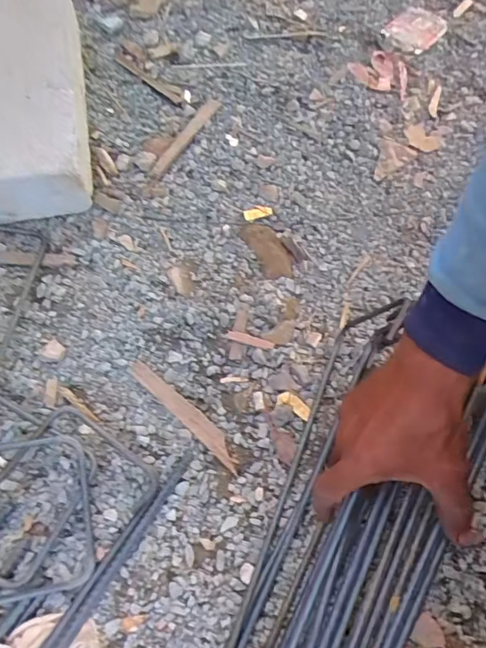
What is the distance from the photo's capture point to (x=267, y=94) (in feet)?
2.433

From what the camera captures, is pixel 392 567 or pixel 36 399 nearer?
pixel 392 567

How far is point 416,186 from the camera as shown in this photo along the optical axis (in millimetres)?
669

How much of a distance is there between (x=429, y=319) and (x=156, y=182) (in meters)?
0.428

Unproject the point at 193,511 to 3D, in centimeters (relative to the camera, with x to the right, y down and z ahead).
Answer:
(-4.7, 18.0, 48.0)

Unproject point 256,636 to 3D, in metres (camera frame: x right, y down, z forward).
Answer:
(0.012, 0.275, 0.440)

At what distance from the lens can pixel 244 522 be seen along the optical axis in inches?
18.82

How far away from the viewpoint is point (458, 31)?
0.828 meters

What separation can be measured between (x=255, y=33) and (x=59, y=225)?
46.1 centimetres

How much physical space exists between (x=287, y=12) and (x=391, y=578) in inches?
33.33

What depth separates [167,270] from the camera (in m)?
0.593

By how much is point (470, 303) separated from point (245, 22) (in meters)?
0.702

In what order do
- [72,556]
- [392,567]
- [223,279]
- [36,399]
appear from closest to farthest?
[392,567] → [72,556] → [36,399] → [223,279]

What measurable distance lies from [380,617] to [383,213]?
472mm

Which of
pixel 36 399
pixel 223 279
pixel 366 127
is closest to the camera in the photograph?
pixel 36 399

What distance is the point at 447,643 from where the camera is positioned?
0.445m

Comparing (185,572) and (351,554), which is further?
(185,572)

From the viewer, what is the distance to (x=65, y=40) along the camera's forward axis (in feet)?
2.182

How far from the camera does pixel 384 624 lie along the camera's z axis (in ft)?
1.112

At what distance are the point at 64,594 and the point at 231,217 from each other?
1.448ft

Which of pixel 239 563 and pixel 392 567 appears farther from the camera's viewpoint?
pixel 239 563

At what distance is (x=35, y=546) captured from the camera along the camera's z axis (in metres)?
0.457

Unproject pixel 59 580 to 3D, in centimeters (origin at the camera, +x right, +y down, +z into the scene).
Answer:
(-16.2, 22.7, 44.1)
